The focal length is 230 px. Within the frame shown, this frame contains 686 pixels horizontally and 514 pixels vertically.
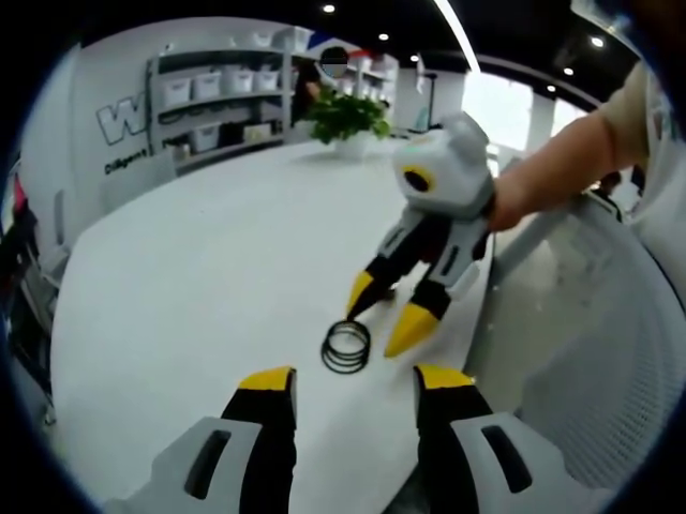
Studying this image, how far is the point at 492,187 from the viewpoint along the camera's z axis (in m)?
0.160

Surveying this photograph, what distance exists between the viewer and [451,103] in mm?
3480

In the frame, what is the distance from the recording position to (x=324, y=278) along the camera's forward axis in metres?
0.294

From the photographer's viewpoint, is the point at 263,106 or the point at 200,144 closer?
the point at 200,144

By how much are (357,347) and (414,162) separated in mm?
176

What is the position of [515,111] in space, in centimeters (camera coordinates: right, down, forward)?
(318.8, -296.5, 282.6)

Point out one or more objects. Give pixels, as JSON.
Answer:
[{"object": "rings", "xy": [346, 347]}]

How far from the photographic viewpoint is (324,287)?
0.282 m

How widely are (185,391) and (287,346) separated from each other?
0.401ft

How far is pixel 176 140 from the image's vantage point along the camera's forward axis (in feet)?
5.032

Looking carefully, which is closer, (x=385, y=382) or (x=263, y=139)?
(x=385, y=382)

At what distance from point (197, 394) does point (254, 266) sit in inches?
7.73

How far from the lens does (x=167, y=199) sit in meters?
0.560

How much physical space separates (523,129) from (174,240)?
5201mm

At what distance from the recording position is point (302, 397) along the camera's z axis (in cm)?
17.1

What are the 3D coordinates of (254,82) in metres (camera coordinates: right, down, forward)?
(-0.952, -1.779, 1.564)

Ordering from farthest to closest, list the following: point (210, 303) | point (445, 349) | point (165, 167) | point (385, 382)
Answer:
1. point (165, 167)
2. point (210, 303)
3. point (445, 349)
4. point (385, 382)

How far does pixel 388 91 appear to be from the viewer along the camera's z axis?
3.216 m
